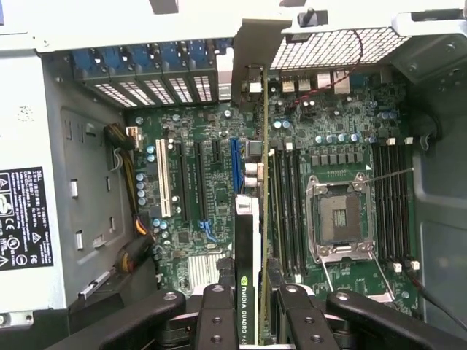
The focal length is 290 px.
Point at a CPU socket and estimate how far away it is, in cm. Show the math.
Pixel: (339, 216)
Opposite edges: (337, 182), (342, 258)
Apparent size = √((342 − 337)² + (258 − 182)²) = 76 px
True size ≈ 8.7 cm
Distance = focal length × true size / apparent size = 290 × 8.7 / 76 = 33.2 cm
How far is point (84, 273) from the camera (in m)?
0.21
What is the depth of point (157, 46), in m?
0.21
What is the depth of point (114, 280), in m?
0.24
